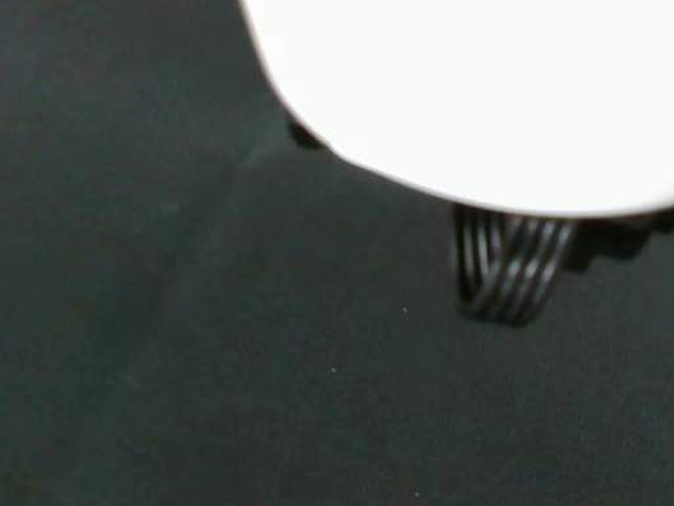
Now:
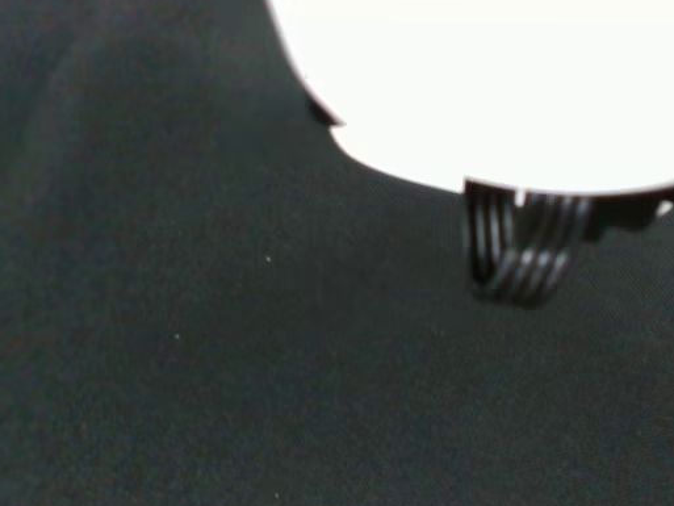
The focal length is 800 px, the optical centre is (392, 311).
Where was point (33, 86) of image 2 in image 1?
[219, 182]
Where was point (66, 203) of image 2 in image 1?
[243, 267]
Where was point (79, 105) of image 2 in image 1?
[255, 196]
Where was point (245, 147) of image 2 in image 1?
[382, 227]
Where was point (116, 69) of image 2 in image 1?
[284, 170]
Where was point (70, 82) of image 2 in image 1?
[248, 179]
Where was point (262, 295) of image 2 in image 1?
[395, 336]
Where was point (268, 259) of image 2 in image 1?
[400, 310]
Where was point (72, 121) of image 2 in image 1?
[249, 208]
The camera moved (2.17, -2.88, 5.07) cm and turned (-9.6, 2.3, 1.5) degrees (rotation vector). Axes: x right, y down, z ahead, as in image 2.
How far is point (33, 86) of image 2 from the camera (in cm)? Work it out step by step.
In image 1: (219, 182)
Lens distortion: small
Corrected for the turn = (219, 182) rotated by (9.6, -2.3, -1.5) degrees = (172, 43)
Disparity in x = 172 - 33 = 139 px
Pixels from centre = 172 - 392 = -220 px
Depth = (focal length · move right - pixels from centre · move ahead) / disparity = (800 · 2.17 - (-220) · 5.07) / 139 = (1736 - (-1115.4)) / 139 = 2851.4 / 139 = 20.5 cm
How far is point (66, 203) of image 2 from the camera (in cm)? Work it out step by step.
In image 1: (243, 267)
Lens distortion: small
Corrected for the turn = (243, 267) rotated by (9.6, -2.3, -1.5) degrees = (203, 134)
Disparity in x = 203 - 66 = 137 px
Pixels from centre = 203 - 392 = -189 px
Depth = (focal length · move right - pixels from centre · move ahead) / disparity = (800 · 2.17 - (-189) · 5.07) / 137 = (1736 - (-958.23)) / 137 = 2694.23 / 137 = 19.7 cm
